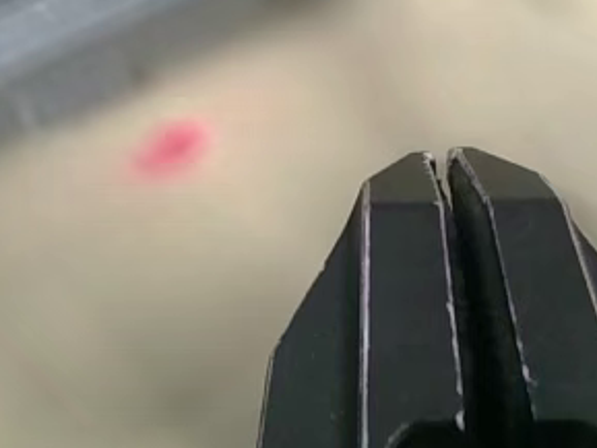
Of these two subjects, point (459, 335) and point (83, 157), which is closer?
point (459, 335)

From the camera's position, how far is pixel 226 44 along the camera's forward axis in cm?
11.0

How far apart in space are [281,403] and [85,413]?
40mm

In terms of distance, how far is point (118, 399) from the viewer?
0.096 m

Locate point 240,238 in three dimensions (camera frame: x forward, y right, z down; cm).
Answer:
(10.3, -0.7, 0.2)

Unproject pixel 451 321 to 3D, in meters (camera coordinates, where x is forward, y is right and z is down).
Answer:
(0.065, 0.012, 0.008)

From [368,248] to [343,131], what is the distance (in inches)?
1.51

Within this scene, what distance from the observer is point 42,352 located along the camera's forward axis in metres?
0.097

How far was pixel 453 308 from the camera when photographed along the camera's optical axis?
0.066 metres

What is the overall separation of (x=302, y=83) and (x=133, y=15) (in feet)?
0.091

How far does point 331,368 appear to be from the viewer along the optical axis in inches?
2.54

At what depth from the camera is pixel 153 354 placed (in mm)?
98

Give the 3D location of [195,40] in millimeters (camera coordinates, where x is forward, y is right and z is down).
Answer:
(105, -13, -24)

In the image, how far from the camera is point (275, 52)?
112 millimetres

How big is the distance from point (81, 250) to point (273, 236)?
0.077ft

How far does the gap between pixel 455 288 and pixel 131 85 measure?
0.055m

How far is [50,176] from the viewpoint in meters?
0.104

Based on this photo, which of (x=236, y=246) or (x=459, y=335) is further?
(x=236, y=246)

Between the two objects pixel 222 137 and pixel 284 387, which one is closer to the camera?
pixel 284 387

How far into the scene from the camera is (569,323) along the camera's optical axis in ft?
0.211
